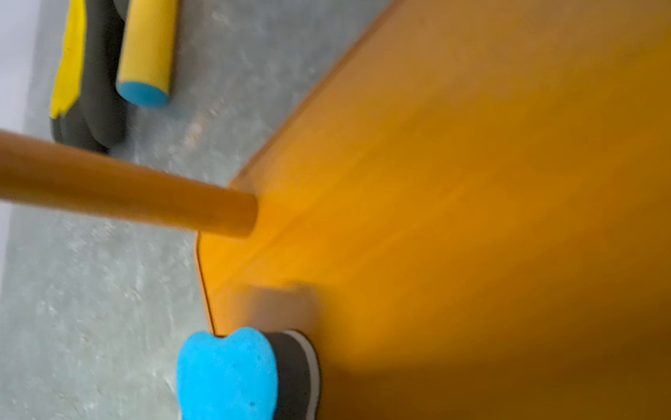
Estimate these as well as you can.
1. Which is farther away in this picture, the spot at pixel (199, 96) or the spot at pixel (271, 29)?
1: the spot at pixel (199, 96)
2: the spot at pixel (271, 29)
1
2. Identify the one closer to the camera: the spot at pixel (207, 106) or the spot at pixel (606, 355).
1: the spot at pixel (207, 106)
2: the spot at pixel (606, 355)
2
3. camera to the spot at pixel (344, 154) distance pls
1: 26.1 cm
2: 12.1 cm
2
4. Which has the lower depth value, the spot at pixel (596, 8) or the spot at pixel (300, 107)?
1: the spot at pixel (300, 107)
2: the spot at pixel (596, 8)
2
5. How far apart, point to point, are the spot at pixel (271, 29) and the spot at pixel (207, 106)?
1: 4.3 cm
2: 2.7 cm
1
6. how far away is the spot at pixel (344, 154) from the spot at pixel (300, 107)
2.7 cm
